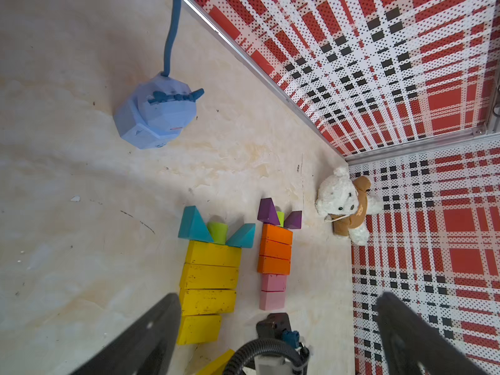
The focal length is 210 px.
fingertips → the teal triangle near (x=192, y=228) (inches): 8.7
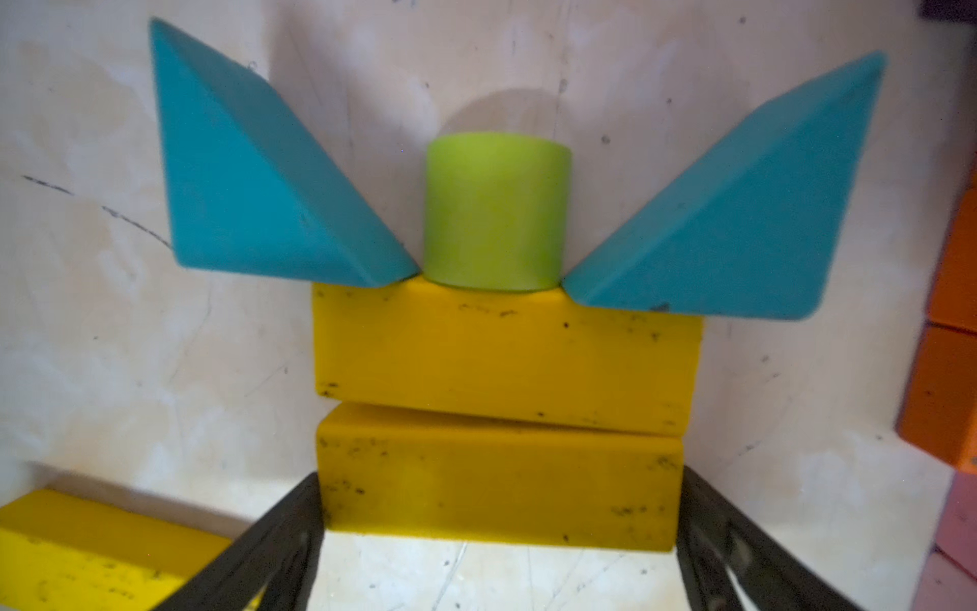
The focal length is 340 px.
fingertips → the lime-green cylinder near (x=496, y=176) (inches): 3.1
